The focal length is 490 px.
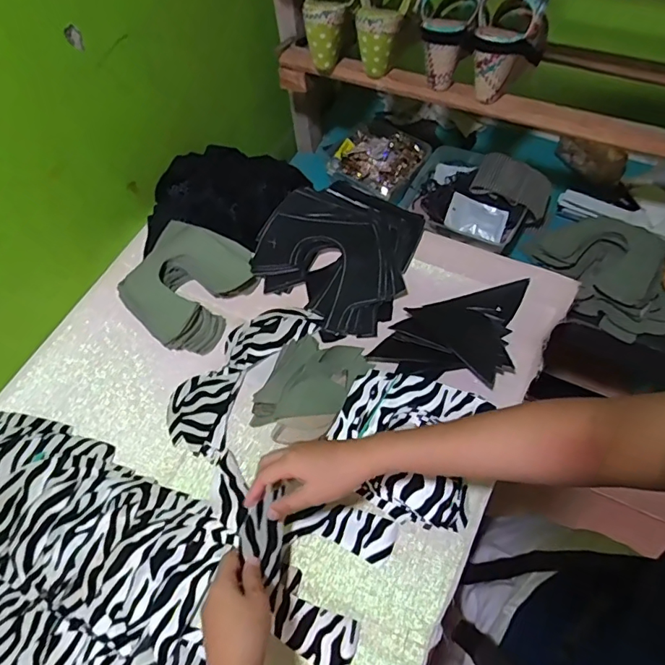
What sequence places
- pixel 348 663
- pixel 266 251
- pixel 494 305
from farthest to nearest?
pixel 266 251, pixel 494 305, pixel 348 663

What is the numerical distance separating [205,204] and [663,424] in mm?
626

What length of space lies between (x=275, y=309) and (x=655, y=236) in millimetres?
642

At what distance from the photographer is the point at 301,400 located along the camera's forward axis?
58.9 centimetres

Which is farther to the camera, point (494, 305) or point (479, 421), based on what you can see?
point (494, 305)

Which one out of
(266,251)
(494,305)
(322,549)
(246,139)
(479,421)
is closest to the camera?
(479,421)

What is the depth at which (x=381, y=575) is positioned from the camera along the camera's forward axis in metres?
0.52

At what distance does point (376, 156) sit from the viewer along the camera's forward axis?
0.91 m

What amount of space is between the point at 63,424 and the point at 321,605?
1.259ft

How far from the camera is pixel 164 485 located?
57.6 centimetres

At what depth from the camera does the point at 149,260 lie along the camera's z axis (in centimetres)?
70.3

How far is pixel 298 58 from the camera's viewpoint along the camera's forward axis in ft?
2.66

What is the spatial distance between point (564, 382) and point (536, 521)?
24.81 inches

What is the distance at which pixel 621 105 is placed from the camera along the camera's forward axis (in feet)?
2.61

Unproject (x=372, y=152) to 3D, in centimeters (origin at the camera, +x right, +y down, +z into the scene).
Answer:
(7.5, -33.4, 91.9)

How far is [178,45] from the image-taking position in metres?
0.72

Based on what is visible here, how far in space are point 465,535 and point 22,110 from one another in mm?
678

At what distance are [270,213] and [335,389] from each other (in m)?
0.29

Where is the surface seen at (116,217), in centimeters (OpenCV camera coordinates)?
(-32.0, -16.9, 72.9)

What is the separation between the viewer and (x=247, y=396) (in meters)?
0.62

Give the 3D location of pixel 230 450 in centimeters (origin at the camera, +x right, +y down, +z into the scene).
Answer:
(-12.3, 14.2, 59.3)

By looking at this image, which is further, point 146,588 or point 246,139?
point 246,139

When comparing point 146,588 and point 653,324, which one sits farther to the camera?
point 653,324
